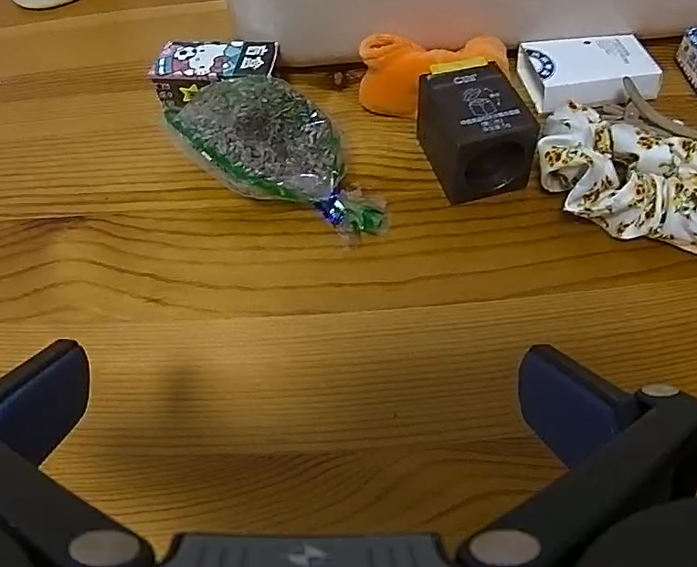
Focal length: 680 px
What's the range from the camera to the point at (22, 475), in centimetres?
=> The point at (22, 475) sits about 7.5 cm away.
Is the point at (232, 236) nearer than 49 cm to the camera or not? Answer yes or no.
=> yes
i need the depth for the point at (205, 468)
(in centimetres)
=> The point at (205, 468) sits about 19.2 cm away.
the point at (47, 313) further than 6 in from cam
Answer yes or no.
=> yes
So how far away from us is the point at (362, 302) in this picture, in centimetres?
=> About 22.3 cm from the camera.
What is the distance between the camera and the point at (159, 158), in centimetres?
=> Around 26.3 cm.
